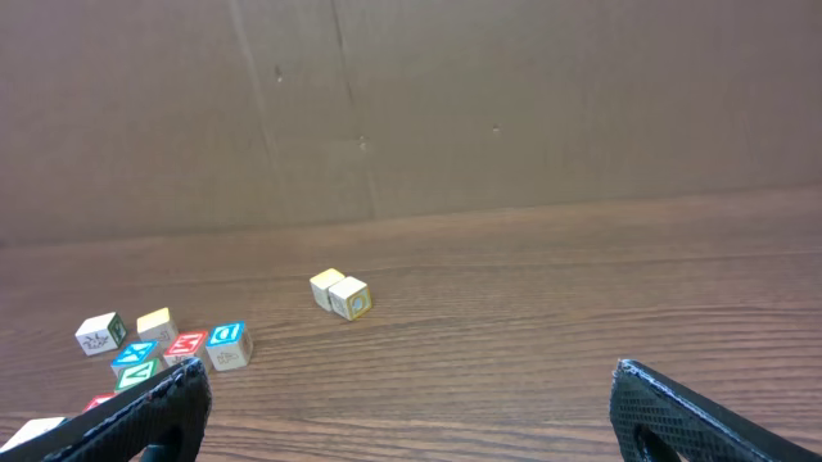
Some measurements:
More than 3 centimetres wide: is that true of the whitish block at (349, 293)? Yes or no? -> yes
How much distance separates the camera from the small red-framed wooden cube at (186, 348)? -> 38.2 centimetres or so.
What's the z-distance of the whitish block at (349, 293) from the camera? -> The whitish block at (349, 293) sits about 42.5 centimetres away.
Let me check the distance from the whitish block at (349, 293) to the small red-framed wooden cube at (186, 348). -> 15.8 centimetres or so.
